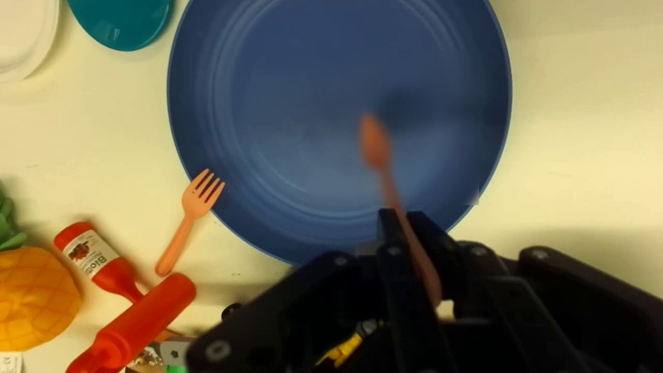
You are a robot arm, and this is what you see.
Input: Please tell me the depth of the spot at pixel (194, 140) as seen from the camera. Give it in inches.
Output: 12.2 inches.
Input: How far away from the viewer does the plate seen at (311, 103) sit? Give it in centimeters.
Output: 30.2 centimeters.
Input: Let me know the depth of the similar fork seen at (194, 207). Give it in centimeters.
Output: 31.1 centimeters.
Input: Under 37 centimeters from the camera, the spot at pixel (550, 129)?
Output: Yep.
